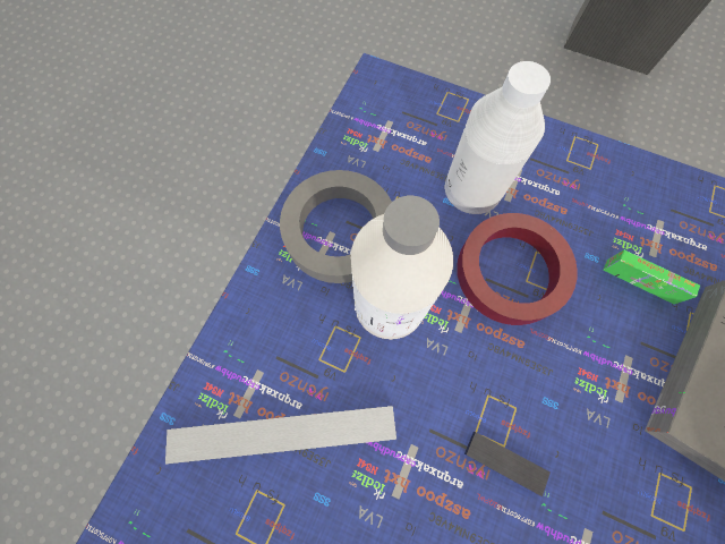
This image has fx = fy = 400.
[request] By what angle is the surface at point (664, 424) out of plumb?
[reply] Around 1°.
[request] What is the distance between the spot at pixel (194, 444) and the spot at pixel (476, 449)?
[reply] Around 23.9 cm.
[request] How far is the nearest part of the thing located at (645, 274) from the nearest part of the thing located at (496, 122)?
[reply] Around 12.0 cm.
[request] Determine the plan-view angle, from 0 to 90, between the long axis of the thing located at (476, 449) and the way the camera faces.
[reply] Around 62°.
